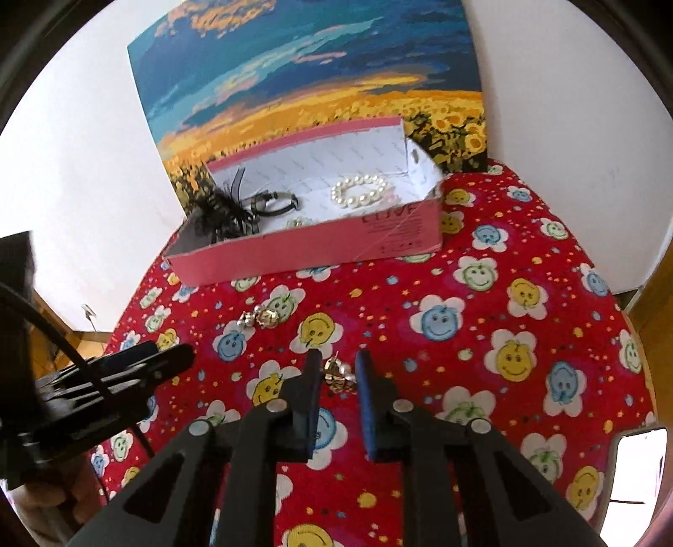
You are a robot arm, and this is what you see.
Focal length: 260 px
camera distance: the point at (455,210) less than the point at (254,398)? Answer in JSON. Answer: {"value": false}
nearer the camera? the point at (497,154) or the point at (553,361)
Answer in JSON. Answer: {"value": "point at (553,361)"}
the point at (240,279) or the point at (277,335) nearer to camera
Answer in JSON. Answer: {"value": "point at (277,335)"}
I'd like the distance from the camera to the point at (541,327). In centimeters, please. Answer in JSON. Answer: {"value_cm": 13.6}
